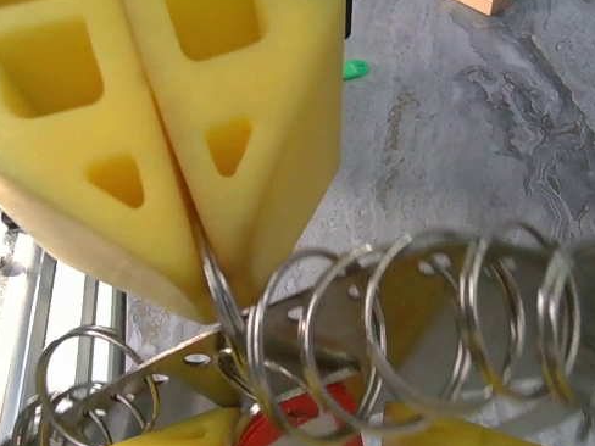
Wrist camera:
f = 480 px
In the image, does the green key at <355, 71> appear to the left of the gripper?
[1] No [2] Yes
1
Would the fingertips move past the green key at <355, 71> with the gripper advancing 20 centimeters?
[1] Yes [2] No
2
